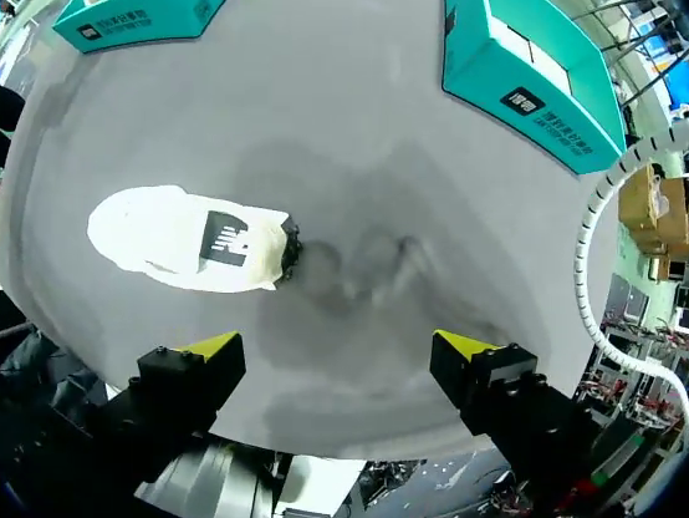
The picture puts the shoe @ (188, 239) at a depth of twenty-two centimetres.
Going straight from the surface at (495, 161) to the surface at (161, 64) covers fifty-six centimetres.
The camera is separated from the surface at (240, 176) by thirty centimetres.
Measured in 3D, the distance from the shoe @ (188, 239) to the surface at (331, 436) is thirty-five centimetres.
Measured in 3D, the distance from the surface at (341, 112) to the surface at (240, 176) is fifteen centimetres.
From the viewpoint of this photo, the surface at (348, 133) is thirty-one centimetres away.
